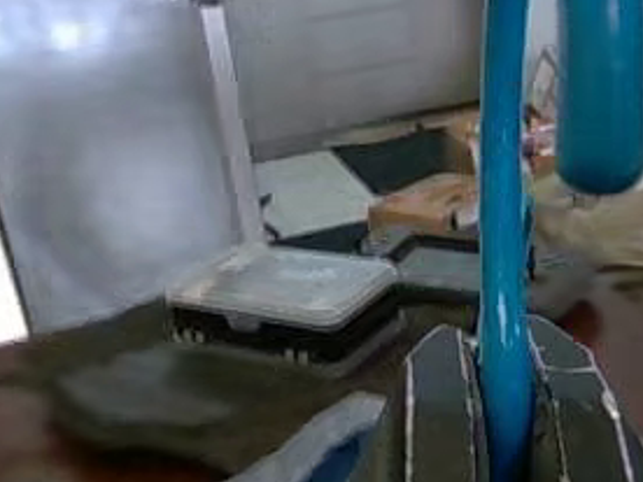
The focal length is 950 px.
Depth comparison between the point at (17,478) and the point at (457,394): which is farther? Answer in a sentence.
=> The point at (17,478) lies farther out.
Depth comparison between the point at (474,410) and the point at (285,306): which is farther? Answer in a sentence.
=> The point at (285,306) lies farther out.
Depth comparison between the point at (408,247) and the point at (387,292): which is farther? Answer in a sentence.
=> The point at (408,247) lies farther out.
